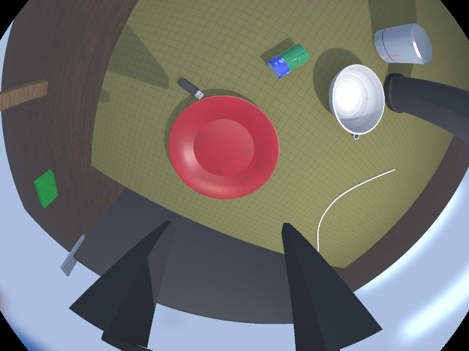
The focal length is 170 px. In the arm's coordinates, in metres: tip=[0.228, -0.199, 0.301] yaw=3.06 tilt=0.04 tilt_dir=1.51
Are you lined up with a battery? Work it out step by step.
Battery: at (288, 60)
Where the gripper would land: (234, 141)
Gap right in the picture ~ 0.082 m
Gap up in the picture ~ 0.141 m
Picture right, in the arm's axes = (cos(yaw), sin(yaw)) = (cos(3.06), sin(3.06)) = (-0.997, 0.082)
Picture up, in the arm's axes = (-sin(yaw), cos(yaw)) = (-0.082, -0.997)
Move = gap right * picture right + gap up * picture up = 0.082 * (-0.997, 0.082) + 0.141 * (-0.082, -0.997) = (-0.093, -0.134) m
New position = tip + move = (0.228, -0.199) + (-0.093, -0.134) = (0.135, -0.333) m
Length of the move = sqrt((-0.093)**2 + (-0.134)**2) = 0.163 m
Lined up (within 0.02 m)? 0.163 >= 0.02, so no
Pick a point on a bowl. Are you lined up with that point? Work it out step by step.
Bowl: at (357, 99)
Where the gripper would land: (234, 141)
Gap right in the picture ~ 0.237 m
Gap up in the picture ~ 0.100 m
Picture right, in the arm's axes = (cos(yaw), sin(yaw)) = (cos(3.06), sin(3.06)) = (-0.997, 0.082)
Picture up, in the arm's axes = (-sin(yaw), cos(yaw)) = (-0.082, -0.997)
Move = gap right * picture right + gap up * picture up = 0.237 * (-0.997, 0.082) + 0.100 * (-0.082, -0.997) = (-0.244, -0.080) m
New position = tip + move = (0.228, -0.199) + (-0.244, -0.080) = (-0.016, -0.279) m
Length of the move = sqrt((-0.244)**2 + (-0.080)**2) = 0.257 m
Lined up (within 0.02 m)? 0.257 >= 0.02, so no
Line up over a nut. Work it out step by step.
Nut: at (355, 137)
Where the gripper would land: (234, 141)
Gap right in the picture ~ 0.248 m
Gap up in the picture ~ 0.020 m
Picture right, in the arm's axes = (cos(yaw), sin(yaw)) = (cos(3.06), sin(3.06)) = (-0.997, 0.082)
Picture up, in the arm's axes = (-sin(yaw), cos(yaw)) = (-0.082, -0.997)
Move = gap right * picture right + gap up * picture up = 0.248 * (-0.997, 0.082) + 0.020 * (-0.082, -0.997) = (-0.249, 0.000) m
New position = tip + move = (0.228, -0.199) + (-0.249, 0.000) = (-0.021, -0.199) m
Length of the move = sqrt((-0.249)**2 + 0.000**2) = 0.249 m
Lined up before the move (within 0.02 m)? 0.249 >= 0.02, so no
